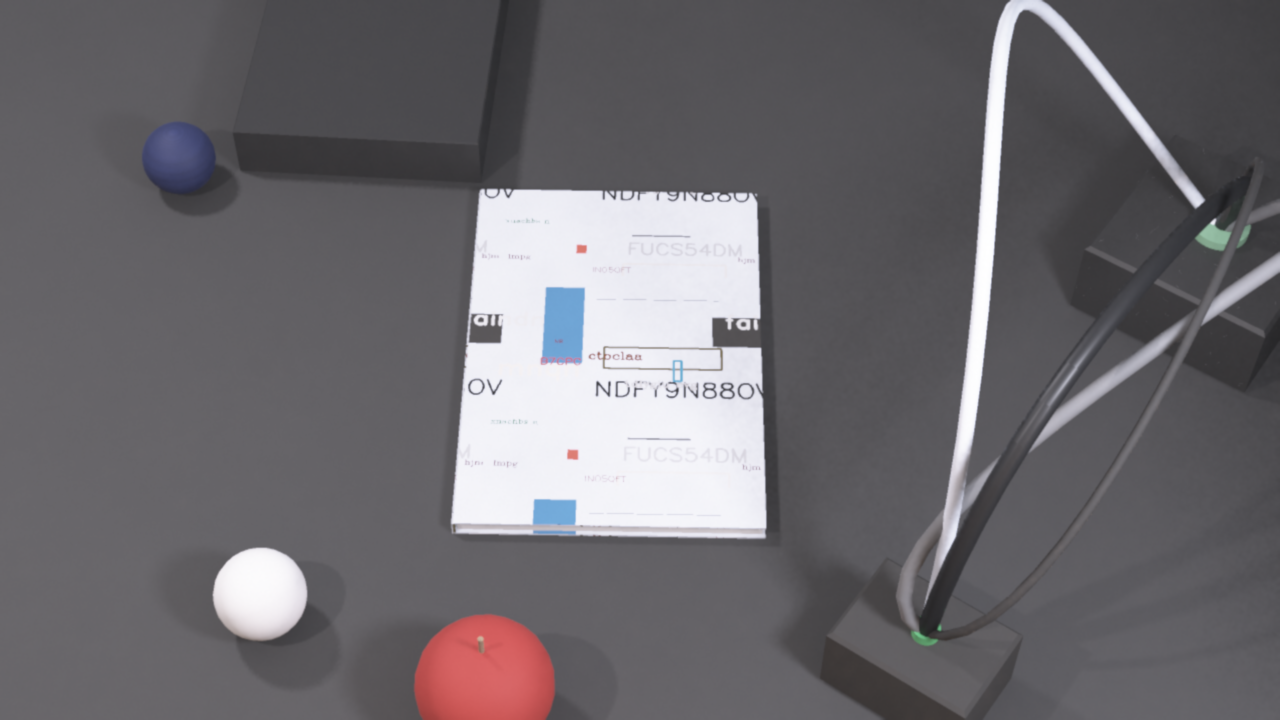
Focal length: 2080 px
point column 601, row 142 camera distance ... 1186 millimetres
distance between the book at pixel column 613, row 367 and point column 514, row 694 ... 223 millimetres
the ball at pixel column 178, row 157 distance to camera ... 1128 millimetres
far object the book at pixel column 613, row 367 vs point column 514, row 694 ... The book at pixel column 613, row 367
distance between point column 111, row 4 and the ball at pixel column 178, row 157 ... 179 millimetres
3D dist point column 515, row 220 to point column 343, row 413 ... 151 millimetres
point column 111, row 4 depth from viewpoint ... 1256 millimetres
